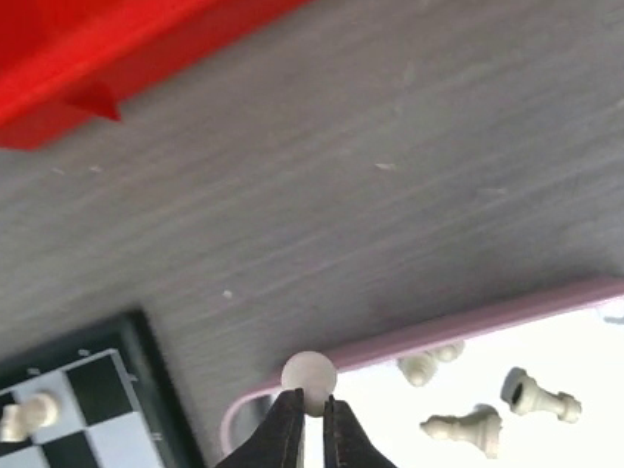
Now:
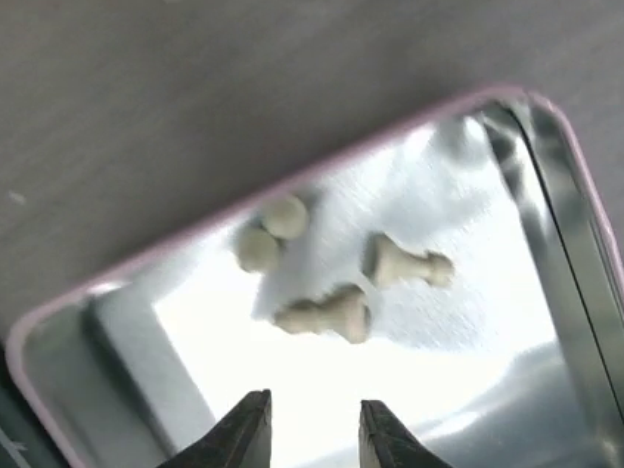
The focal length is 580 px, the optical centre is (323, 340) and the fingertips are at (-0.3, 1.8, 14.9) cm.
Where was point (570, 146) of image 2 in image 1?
out of view
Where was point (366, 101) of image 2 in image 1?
[527, 269]
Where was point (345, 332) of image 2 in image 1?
[482, 446]
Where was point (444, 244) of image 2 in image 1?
[575, 389]
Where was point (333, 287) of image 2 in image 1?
[475, 407]
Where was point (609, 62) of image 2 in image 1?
out of view
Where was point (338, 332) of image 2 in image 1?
[475, 445]
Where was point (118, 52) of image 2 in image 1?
[337, 200]
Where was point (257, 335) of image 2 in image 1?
[404, 437]
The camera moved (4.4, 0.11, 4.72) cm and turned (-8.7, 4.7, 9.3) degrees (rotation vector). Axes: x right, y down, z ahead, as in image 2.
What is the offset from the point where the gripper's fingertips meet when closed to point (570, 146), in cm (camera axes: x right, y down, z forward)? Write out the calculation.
In image 1: out of view, so can't triangulate
Estimated depth: about 15.4 cm
Right of the camera = (x - centre x) * depth / focal length = (570 - 323) * 15.4 / 580 = 6.6 cm
Down from the camera = (y - centre y) * depth / focal length = (146 - 340) * 15.4 / 580 = -5.2 cm
Offset = (right, down, depth) - fingertips = (6.6, -5.2, 15.4) - (-0.3, 1.8, 14.9) = (6.9, -7.0, 0.5) cm
Between the fingers? no
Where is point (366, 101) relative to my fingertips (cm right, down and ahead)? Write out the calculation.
In image 1: (527, 269)
Lens distortion: small
Corrected for the turn = (527, 269) rotated by (8.7, -4.7, -9.3) degrees = (460, 151)
Parallax in x = 460 - 366 = 94 px
Pixels from centre = 460 - 323 = 137 px
Depth = (focal length * move right - pixels from centre * move ahead) / parallax = (580 * 4.4 - 137 * 4.72) / 94 = (2552 - 646.64) / 94 = 1905.36 / 94 = 20.3 cm
Right of the camera = (x - centre x) * depth / focal length = (366 - 323) * 20.3 / 580 = 1.5 cm
Down from the camera = (y - centre y) * depth / focal length = (101 - 340) * 20.3 / 580 = -8.4 cm
Offset = (right, down, depth) - fingertips = (1.5, -8.4, 20.3) - (-0.3, 1.8, 14.9) = (1.8, -10.2, 5.4) cm
Between the fingers? no
